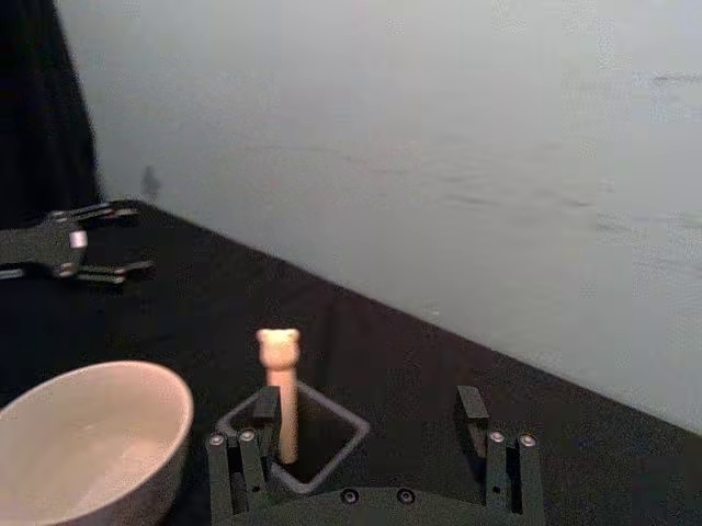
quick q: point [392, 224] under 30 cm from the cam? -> No
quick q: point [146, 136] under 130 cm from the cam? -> Yes
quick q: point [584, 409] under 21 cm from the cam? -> No
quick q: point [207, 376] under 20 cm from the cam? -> No
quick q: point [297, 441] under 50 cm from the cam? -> Yes
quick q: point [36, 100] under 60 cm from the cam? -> No
